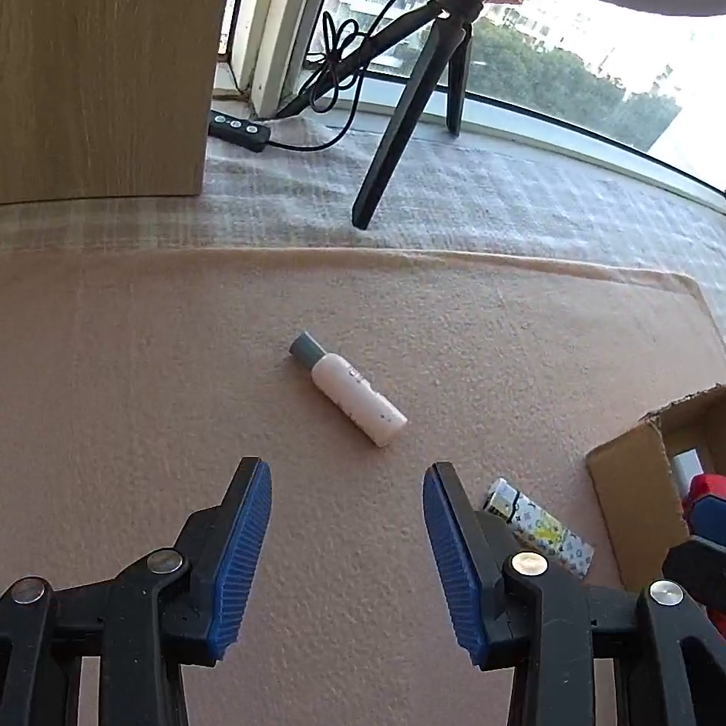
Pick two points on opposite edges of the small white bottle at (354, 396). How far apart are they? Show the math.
Physical size ≈ 7.3 cm
Endpoints: (295, 339), (396, 436)
Size in the image = √((396 − 295)² + (436 − 339)²) = 140 px
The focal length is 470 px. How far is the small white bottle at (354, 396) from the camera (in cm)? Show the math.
Depth = focal length × physical size ÷ size in the image = 470 × 7.3 ÷ 140 = 24.5 cm
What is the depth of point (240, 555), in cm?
8.8
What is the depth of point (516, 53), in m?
0.412
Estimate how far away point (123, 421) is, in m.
0.213
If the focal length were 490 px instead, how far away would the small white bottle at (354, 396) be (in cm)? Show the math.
Depth = focal length × physical size ÷ size in the image = 490 × 7.3 ÷ 140 = 25.6 cm
